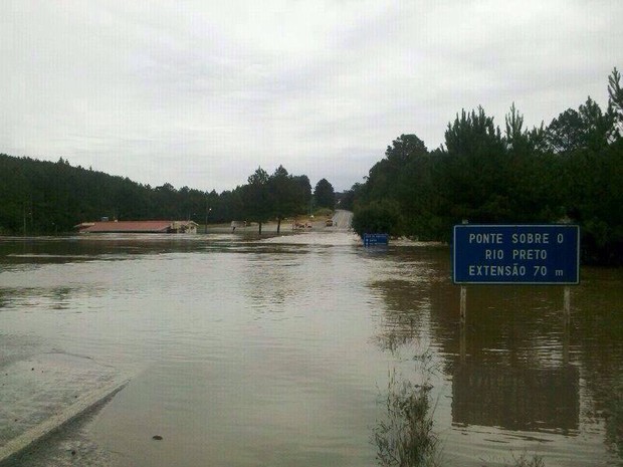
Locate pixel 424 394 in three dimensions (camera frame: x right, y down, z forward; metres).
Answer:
(1.32, 1.88, 7.71)

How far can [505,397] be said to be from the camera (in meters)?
7.72

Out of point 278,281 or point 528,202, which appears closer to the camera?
point 278,281

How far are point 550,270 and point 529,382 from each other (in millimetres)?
3716

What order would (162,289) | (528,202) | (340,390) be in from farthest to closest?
1. (528,202)
2. (162,289)
3. (340,390)

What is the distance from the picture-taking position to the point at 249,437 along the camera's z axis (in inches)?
249

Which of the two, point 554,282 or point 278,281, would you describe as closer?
point 554,282

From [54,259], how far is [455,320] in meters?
29.4

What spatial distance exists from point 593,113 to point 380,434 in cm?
2370

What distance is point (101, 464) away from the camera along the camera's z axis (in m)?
5.55

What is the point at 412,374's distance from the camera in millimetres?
8906

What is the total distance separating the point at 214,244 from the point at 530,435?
58394mm

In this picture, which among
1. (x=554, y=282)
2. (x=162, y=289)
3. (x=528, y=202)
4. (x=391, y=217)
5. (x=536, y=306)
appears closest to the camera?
(x=554, y=282)

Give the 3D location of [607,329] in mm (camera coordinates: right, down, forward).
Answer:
(5647, 1841, 12570)

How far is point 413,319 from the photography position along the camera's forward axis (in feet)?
46.3

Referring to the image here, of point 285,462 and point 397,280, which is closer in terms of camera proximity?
point 285,462

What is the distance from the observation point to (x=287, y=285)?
2192 centimetres

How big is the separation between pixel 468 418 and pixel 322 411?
1565 millimetres

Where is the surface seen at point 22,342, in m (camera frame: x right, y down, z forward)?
(-4.94, 1.87, 11.27)

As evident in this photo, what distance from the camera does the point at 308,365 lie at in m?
9.62

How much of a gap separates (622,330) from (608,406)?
5.77m

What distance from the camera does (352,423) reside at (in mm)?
6781

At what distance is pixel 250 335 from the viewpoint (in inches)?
476
